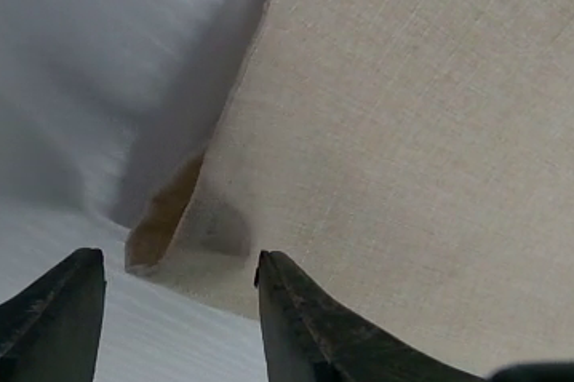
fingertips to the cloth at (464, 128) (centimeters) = 9
